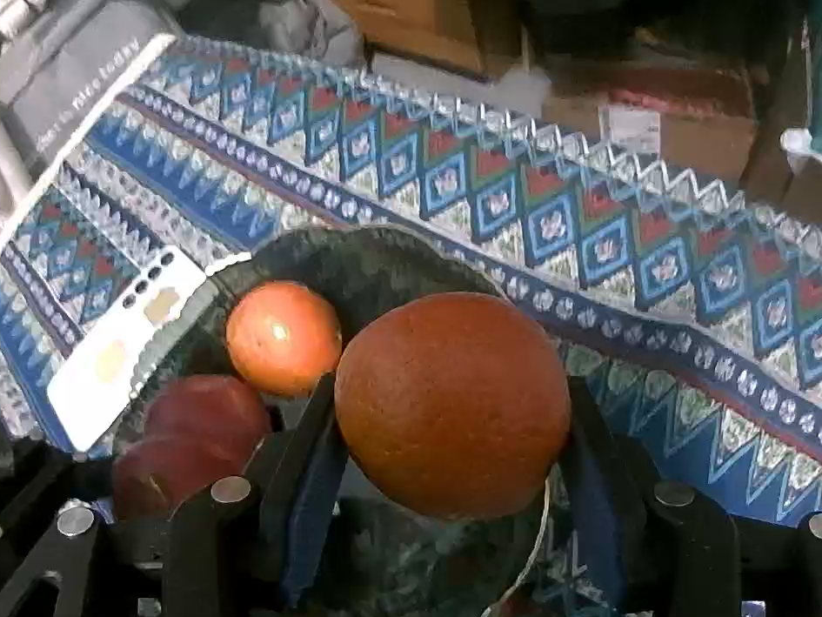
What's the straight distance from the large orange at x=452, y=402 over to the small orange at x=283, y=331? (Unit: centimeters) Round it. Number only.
20
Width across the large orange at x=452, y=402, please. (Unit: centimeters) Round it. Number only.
4
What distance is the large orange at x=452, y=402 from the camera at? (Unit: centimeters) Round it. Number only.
9
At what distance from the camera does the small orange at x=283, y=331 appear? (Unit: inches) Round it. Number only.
10
